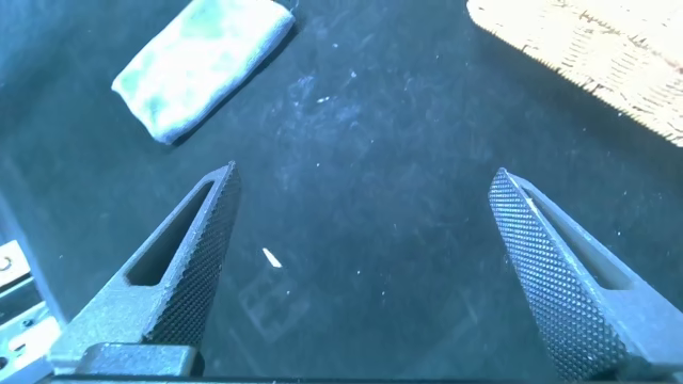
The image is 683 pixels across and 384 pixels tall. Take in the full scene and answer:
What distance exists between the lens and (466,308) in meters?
0.24

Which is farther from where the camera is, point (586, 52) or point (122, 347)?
point (586, 52)

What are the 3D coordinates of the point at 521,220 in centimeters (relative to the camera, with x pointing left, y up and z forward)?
(-5.7, -0.8, 10.8)

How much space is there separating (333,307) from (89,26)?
1.492 feet

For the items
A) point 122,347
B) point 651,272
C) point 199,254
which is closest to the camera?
point 122,347

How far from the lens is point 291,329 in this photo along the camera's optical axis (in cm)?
27.1

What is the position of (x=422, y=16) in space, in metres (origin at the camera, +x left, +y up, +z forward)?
(-0.075, 0.162, 0.311)

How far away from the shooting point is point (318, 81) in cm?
32.3

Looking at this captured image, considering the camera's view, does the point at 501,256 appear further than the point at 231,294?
No

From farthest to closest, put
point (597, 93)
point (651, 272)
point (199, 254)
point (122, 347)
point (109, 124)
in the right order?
point (109, 124) → point (597, 93) → point (651, 272) → point (199, 254) → point (122, 347)

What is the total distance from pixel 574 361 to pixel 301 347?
0.22 m

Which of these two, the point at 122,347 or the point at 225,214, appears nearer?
the point at 122,347

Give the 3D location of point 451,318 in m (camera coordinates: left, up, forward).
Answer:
(-0.079, -0.086, 0.242)

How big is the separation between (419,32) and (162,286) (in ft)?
1.00

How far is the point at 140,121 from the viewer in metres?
0.37

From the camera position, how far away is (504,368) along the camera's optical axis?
0.741 ft

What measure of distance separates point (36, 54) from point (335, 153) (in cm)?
42.6

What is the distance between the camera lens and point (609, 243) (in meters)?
0.23

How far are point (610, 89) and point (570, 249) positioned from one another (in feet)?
0.71

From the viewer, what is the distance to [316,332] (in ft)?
0.87

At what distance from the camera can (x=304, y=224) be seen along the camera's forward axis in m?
0.29

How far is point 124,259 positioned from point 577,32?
41.4 centimetres

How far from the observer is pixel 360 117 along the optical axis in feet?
0.99
